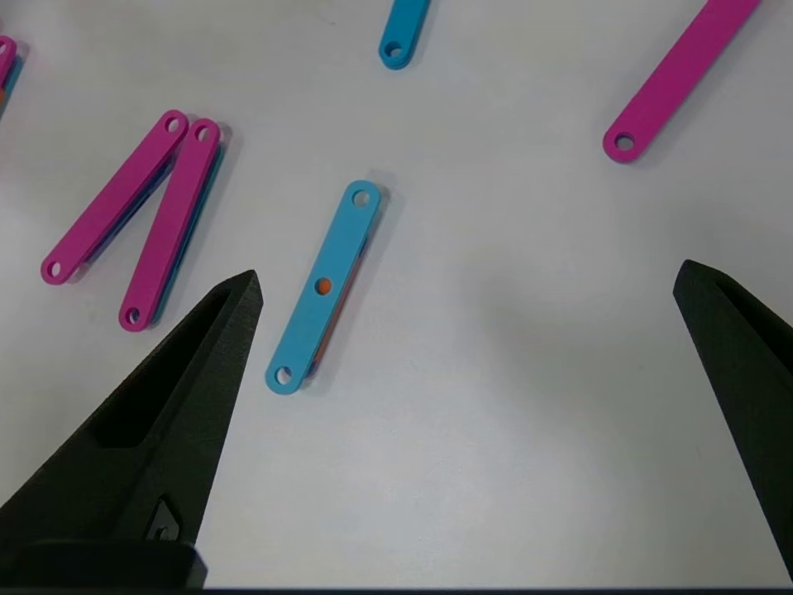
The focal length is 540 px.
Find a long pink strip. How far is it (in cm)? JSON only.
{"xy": [197, 154], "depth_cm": 30.7}
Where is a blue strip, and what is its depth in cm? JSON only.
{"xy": [403, 30], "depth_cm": 29.5}
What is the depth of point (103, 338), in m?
0.317
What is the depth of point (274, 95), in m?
0.316
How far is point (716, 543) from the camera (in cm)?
23.3
